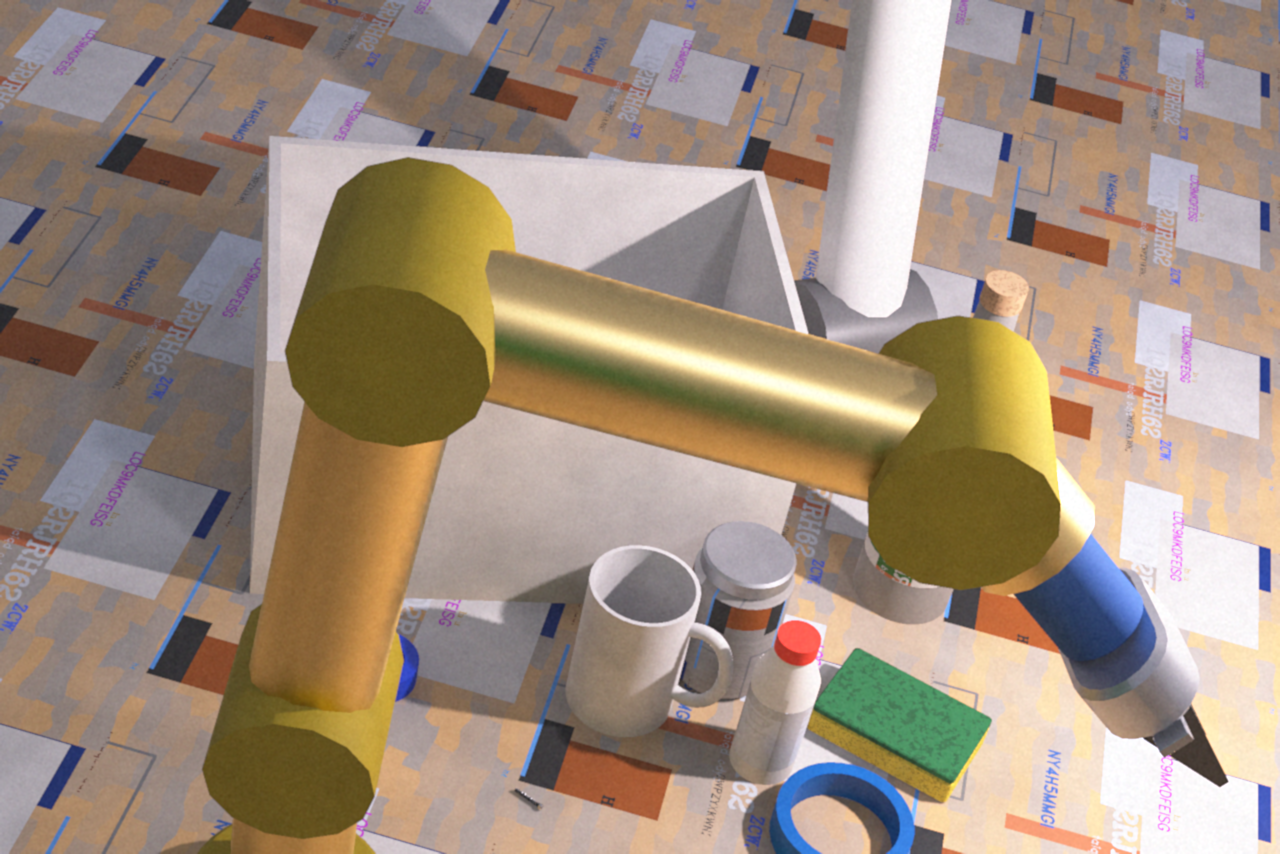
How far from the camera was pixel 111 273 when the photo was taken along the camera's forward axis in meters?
1.83

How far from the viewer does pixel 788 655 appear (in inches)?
57.29

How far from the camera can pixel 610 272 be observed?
5.722 feet

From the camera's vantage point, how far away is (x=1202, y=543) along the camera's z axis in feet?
5.91

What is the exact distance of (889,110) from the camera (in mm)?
1640

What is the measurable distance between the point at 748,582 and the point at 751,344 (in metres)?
0.47

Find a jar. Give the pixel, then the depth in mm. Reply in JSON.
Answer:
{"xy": [739, 600], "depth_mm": 1514}

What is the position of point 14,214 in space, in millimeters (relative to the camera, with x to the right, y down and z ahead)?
(-532, -181, 1863)

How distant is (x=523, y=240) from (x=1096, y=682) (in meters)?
0.71

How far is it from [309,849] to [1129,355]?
1.00 meters

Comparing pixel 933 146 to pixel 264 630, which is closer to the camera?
pixel 264 630

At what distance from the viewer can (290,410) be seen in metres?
1.47

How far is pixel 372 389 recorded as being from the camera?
102.1 cm

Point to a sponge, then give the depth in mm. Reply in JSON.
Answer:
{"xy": [899, 724], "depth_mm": 1554}

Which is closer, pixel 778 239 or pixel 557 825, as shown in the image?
pixel 557 825

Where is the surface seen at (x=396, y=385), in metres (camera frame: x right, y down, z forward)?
(-0.113, -0.019, 1.019)

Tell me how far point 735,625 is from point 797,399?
1.599ft

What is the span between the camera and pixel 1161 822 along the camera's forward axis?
1.56 metres

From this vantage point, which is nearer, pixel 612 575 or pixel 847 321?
pixel 612 575
